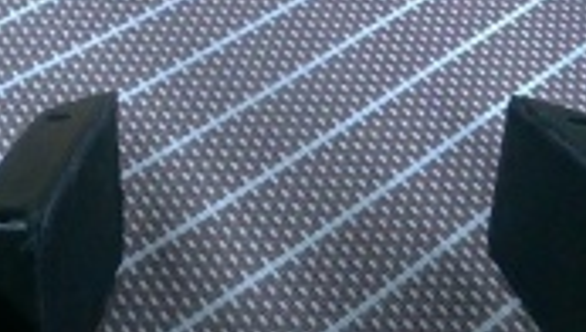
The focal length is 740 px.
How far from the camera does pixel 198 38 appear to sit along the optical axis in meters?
0.130

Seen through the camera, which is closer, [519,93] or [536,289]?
[536,289]

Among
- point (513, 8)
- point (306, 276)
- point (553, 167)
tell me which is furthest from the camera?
point (513, 8)

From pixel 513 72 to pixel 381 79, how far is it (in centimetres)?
2.4

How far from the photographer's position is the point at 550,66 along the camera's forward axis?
13.6 centimetres

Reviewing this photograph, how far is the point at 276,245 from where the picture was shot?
115 mm

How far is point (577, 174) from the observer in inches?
3.12

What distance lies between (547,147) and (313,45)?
5.8cm

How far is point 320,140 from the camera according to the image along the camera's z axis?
124mm

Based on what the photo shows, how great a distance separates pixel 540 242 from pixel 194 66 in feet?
0.216

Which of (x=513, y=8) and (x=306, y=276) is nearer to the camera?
(x=306, y=276)

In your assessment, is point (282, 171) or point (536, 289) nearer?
point (536, 289)

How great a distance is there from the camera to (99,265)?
0.084m

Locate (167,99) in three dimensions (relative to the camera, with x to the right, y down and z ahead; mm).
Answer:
(-21, -11, 124)

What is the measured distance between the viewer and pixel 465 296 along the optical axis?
115mm

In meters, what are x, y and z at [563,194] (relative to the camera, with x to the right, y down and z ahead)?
(0.029, 0.003, 0.082)

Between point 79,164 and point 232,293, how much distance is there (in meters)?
0.041

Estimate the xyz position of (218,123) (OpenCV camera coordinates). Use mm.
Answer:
(-13, -7, 123)

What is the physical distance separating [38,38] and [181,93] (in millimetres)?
28

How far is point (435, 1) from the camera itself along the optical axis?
0.140 metres

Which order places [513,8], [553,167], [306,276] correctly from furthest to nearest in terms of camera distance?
[513,8] > [306,276] > [553,167]

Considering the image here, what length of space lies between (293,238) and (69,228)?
0.048m

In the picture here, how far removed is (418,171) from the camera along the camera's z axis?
123mm
